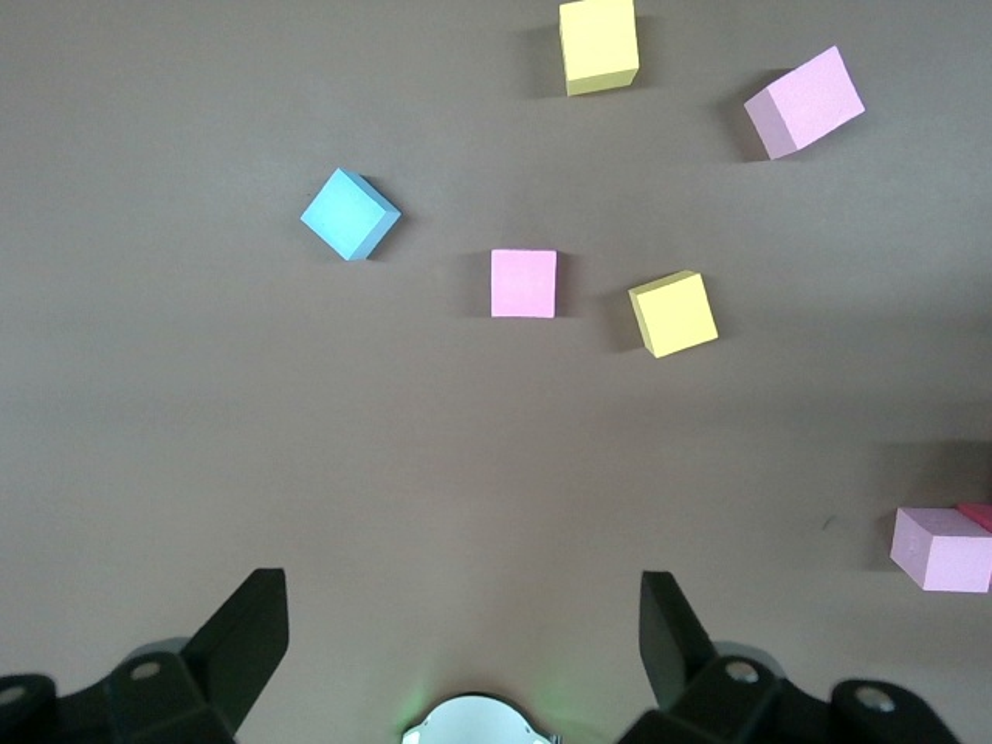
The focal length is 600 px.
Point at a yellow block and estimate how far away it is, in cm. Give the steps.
Pixel: (673, 313)
Edge pixels: (663, 279), (685, 347)
Size in pixels = sqrt((685 - 663)**2 + (347 - 279)**2) = 71 px
Actual size ~ 6.6 cm
Depth = focal length * actual size / size in pixels = 600 * 6.6 / 71 = 55.8 cm
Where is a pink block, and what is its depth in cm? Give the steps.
Pixel: (521, 272)
Edge pixels: (523, 250), (523, 316)
Size in pixels = 316 - 250 = 66 px
Actual size ~ 6.1 cm
Depth = focal length * actual size / size in pixels = 600 * 6.1 / 66 = 55.5 cm
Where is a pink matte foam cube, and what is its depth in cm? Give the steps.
Pixel: (811, 99)
Edge pixels: (787, 75), (823, 135)
Size in pixels = sqrt((823 - 787)**2 + (135 - 75)**2) = 70 px
Actual size ~ 5.9 cm
Depth = focal length * actual size / size in pixels = 600 * 5.9 / 70 = 50.6 cm
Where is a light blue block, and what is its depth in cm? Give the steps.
Pixel: (349, 213)
Edge pixels: (328, 242), (372, 188)
Size in pixels = sqrt((372 - 328)**2 + (242 - 188)**2) = 70 px
Actual size ~ 6.5 cm
Depth = focal length * actual size / size in pixels = 600 * 6.5 / 70 = 55.7 cm
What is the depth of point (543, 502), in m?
0.675
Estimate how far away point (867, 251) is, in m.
0.585
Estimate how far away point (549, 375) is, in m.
0.641
